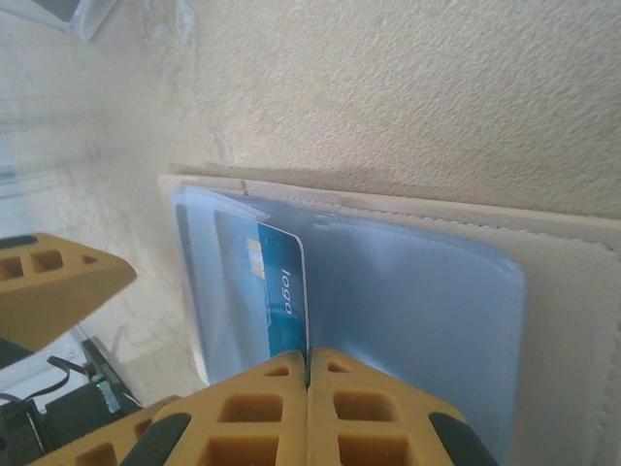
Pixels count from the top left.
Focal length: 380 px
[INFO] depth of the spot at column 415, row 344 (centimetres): 9.3
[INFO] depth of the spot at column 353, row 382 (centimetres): 7.4
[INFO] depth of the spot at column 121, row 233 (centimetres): 24.7
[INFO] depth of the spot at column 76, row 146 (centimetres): 26.4
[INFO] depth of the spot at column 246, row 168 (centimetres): 12.4
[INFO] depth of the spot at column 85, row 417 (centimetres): 39.8
